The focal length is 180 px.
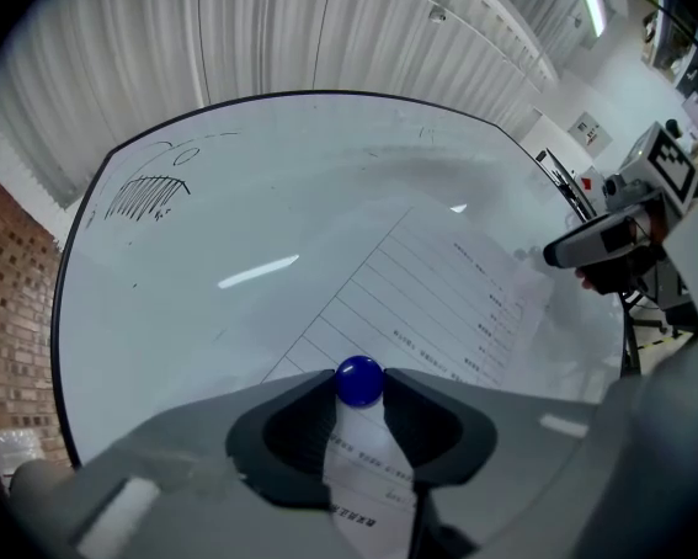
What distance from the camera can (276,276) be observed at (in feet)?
0.39

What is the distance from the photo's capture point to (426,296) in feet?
0.44

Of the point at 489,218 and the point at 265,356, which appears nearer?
the point at 265,356

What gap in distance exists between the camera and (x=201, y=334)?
9.6cm

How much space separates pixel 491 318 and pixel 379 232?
0.408 ft

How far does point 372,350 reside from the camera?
0.372ft

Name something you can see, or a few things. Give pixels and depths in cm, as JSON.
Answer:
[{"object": "blue magnet", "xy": [358, 381], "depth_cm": 9.9}]

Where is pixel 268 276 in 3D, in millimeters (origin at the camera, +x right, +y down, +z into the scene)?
(-53, -2, 119)

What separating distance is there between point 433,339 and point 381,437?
7.6cm

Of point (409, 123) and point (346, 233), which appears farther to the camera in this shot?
point (409, 123)

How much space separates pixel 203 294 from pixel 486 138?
23.19 inches

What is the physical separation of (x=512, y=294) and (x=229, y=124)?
1.280 ft

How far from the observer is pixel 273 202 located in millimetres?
141

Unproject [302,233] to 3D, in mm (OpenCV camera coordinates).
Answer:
(-35, -35, 135)

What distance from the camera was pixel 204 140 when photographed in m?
0.16

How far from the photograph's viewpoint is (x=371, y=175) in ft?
0.57

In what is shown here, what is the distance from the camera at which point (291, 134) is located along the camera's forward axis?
0.18 meters

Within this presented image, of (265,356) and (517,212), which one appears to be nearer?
(265,356)
